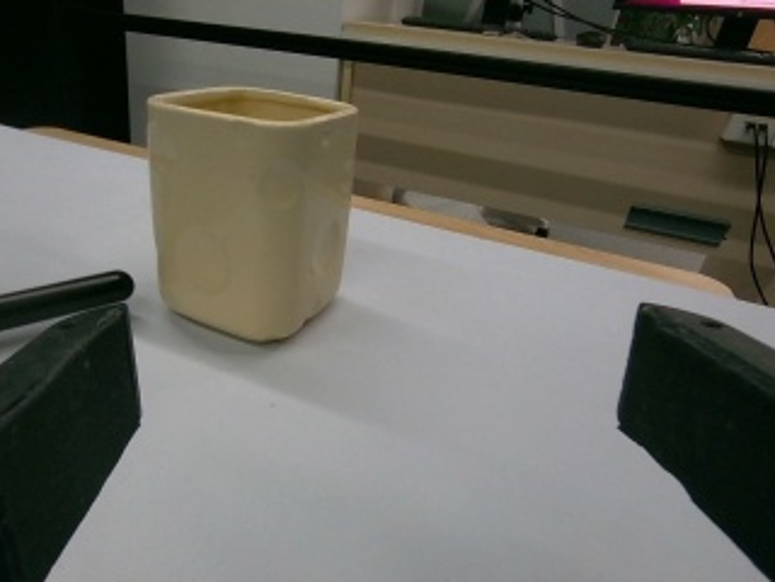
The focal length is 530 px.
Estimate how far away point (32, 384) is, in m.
0.07
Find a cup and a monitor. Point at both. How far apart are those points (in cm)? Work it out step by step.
Cup: at (250, 146), depth: about 21.1 cm
Monitor: at (735, 30), depth: about 133.6 cm
Offset across the image: about 122.9 cm
Depth offset = 133.6 - 21.1 = 112.5 cm
Straight-line distance = sqrt(offset across the image^2 + depth offset^2) = sqrt(122.9^2 + 112.5^2) = 166.6 cm
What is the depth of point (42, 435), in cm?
6.6
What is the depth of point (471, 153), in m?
1.39
